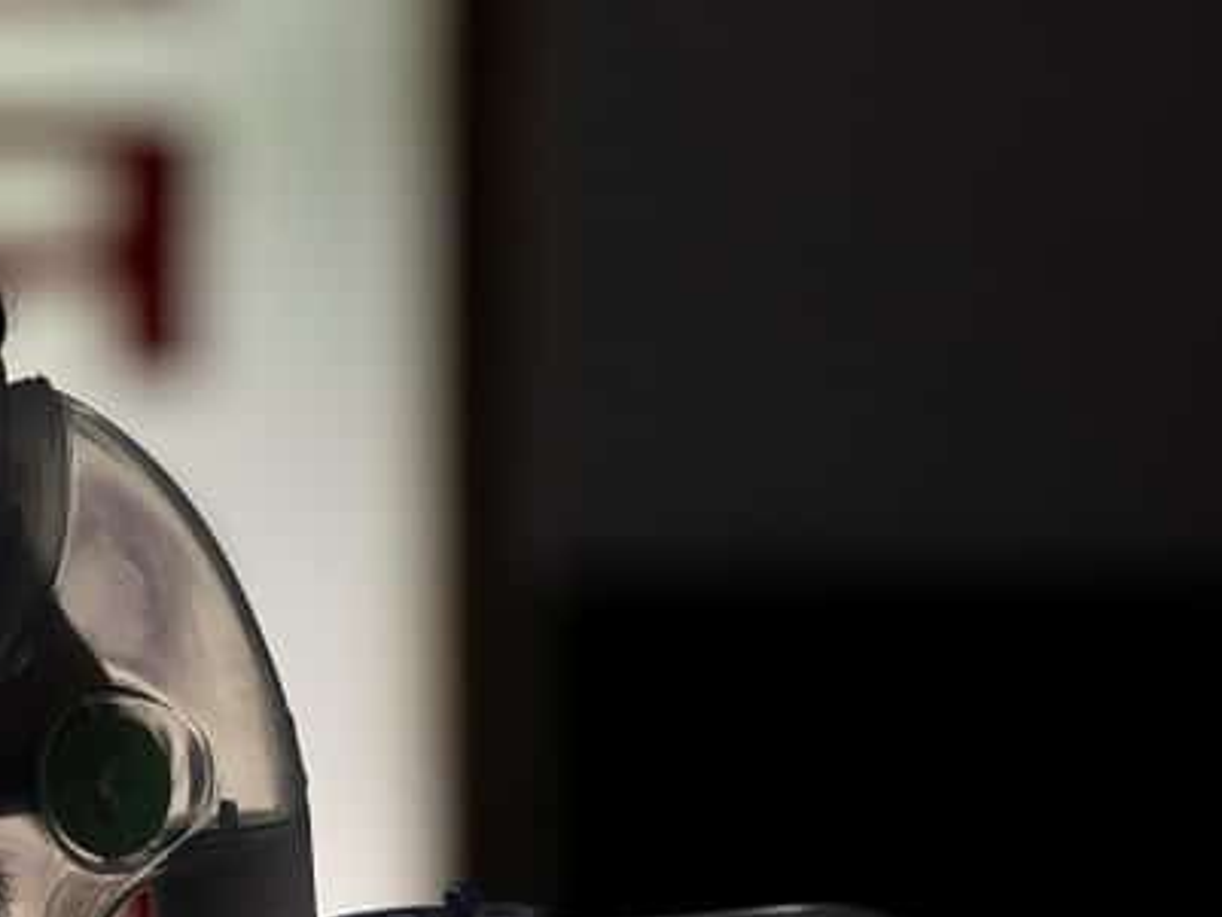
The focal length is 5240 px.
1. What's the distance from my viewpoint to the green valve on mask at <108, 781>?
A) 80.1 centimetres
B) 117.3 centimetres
A
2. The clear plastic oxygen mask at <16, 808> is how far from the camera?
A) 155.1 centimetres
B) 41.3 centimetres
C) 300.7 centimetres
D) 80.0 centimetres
D
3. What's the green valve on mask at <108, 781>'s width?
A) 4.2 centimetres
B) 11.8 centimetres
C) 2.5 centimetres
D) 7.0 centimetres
C
